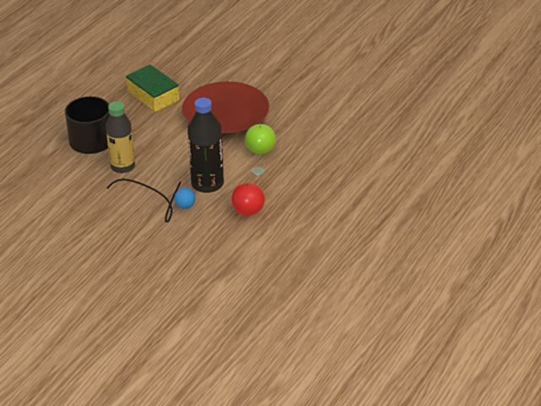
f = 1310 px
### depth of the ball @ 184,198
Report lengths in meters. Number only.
2.43

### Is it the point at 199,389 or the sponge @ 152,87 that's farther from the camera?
sponge @ 152,87

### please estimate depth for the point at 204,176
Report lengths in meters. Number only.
2.46

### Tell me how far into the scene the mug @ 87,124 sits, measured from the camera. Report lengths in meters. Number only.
2.54

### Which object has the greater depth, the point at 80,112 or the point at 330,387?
point at 80,112

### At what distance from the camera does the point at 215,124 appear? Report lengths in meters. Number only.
2.41

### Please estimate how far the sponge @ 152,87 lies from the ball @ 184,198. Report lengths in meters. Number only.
0.35

